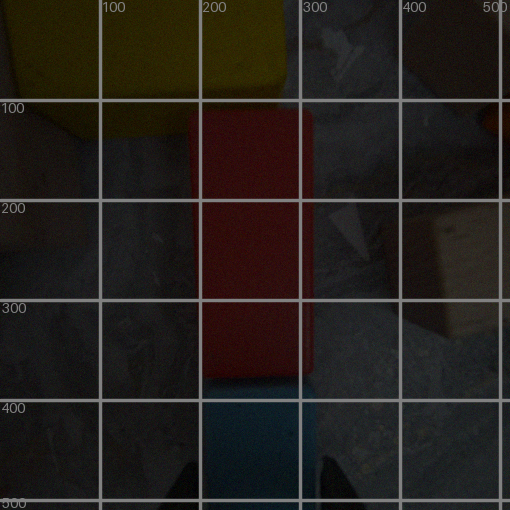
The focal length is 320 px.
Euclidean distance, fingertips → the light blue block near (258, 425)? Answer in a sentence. The gap between the jaw tips and the light blue block near (258, 425) is about 2.5cm.
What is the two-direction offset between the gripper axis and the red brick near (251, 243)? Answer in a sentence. The lateral and vertical move bringing the gripper in line with the red brick near (251, 243) is 0.2cm to the left and 6.4cm up.
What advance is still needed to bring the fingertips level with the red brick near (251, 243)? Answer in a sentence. The fingertips would come level with the red brick near (251, 243) after a forward move of 0.8cm.
